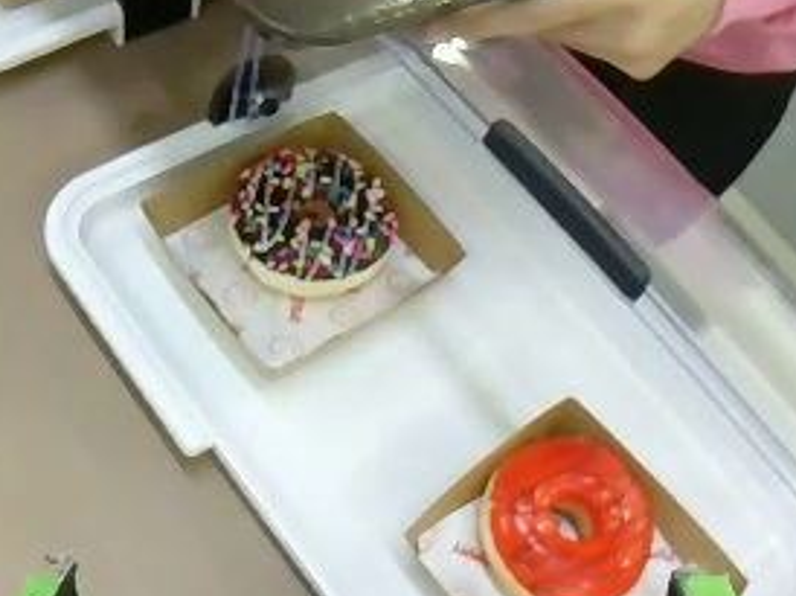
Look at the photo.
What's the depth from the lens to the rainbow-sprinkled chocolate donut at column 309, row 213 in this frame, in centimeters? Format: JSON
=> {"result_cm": 58.9}
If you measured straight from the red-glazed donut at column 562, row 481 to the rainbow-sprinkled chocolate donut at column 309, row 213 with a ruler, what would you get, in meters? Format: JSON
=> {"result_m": 0.203}
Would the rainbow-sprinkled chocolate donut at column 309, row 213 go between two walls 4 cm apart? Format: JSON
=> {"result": false}
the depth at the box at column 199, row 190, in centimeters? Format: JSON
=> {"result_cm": 60.3}
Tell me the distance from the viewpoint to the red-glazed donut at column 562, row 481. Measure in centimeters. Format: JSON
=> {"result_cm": 52.6}
